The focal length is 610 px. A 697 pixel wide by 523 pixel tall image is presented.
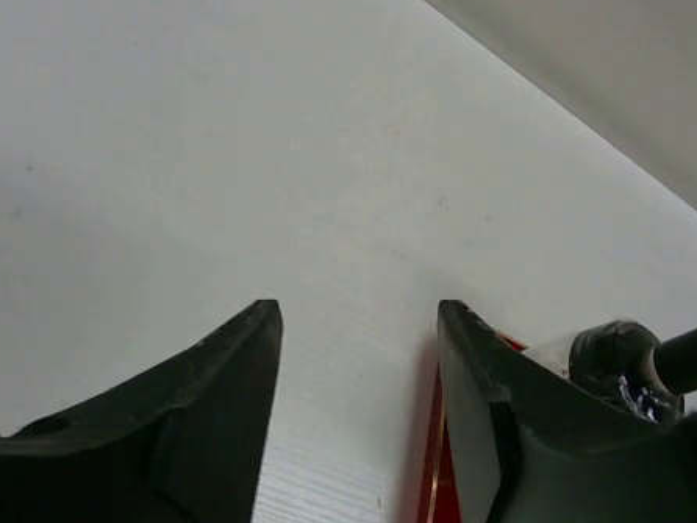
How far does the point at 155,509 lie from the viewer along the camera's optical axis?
0.239 ft

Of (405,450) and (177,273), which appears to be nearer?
(177,273)

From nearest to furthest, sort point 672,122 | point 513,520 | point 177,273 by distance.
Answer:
1. point 513,520
2. point 177,273
3. point 672,122

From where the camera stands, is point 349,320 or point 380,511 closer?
point 380,511

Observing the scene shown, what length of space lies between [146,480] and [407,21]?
493 millimetres

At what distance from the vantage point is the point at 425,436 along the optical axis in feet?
1.104

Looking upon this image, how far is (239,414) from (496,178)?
397 mm

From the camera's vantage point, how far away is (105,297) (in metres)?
0.278

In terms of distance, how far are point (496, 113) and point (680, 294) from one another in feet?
0.805

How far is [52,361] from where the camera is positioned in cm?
25.6

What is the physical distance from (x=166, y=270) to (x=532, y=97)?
0.401m

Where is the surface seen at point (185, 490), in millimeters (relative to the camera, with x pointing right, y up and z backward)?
(-22, -31, -84)

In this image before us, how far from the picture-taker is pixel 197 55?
1.201ft

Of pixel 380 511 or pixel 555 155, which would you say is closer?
pixel 380 511

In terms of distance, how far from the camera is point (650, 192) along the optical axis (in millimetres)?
608

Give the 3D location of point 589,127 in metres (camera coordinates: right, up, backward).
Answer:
(0.245, 0.136, -0.602)

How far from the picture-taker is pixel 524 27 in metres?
0.561

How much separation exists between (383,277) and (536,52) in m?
0.337

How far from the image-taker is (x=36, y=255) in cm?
27.0

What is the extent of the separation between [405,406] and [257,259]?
4.51 inches

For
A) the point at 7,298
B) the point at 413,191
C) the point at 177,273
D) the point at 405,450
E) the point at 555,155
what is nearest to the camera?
the point at 7,298

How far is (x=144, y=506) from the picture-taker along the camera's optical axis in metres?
0.070

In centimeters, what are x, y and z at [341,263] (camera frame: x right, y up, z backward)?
(-0.4, -0.1, -35.7)
